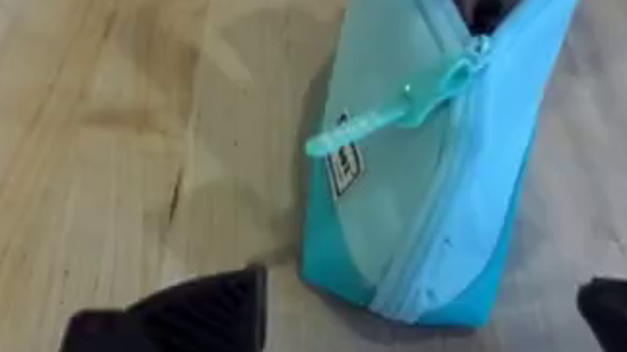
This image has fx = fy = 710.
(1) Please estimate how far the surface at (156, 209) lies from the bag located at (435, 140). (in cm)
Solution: About 11.8 centimetres, straight-line.
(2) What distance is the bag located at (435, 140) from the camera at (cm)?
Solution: Depth: 23.6 centimetres.
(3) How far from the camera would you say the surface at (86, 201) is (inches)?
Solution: I'd say 11.0 inches.
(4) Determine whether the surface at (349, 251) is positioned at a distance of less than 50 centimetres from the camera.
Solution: Yes.
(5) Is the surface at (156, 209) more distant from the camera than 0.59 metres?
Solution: No.
